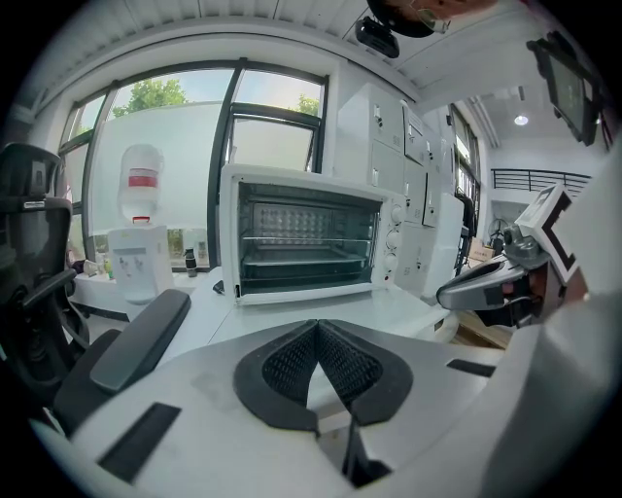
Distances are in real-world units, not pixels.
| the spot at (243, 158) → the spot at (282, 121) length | 513 mm. |
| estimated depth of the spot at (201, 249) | 1186 mm. |
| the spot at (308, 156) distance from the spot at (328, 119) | 413 mm. |
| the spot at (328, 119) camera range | 1113 mm. |
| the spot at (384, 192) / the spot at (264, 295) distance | 350 mm. |
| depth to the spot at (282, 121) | 1120 mm. |
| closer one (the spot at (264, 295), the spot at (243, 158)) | The spot at (264, 295). |
